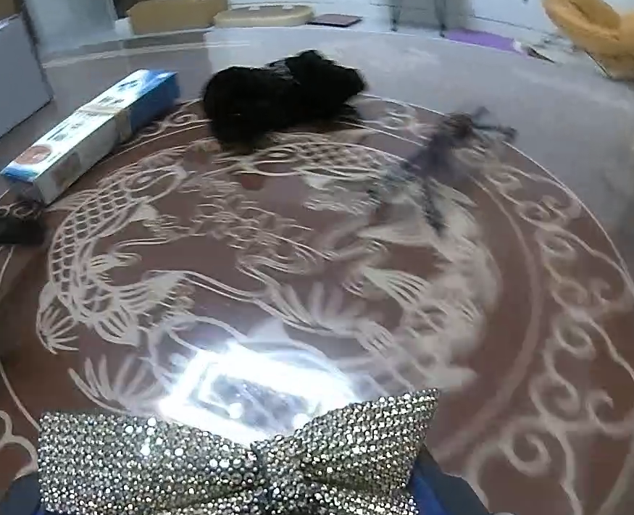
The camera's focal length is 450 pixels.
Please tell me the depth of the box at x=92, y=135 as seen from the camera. 259 mm
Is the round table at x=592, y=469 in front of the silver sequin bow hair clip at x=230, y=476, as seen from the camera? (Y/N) N
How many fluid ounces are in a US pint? There are 16 US fluid ounces in a US pint.
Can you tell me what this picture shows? A glittery silver bow is held in front of a shiny brown table with pale fish designs, where a few items including a long carton and a fuzzy black object are lying.
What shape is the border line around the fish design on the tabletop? circle
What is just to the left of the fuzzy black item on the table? a long blue and white box
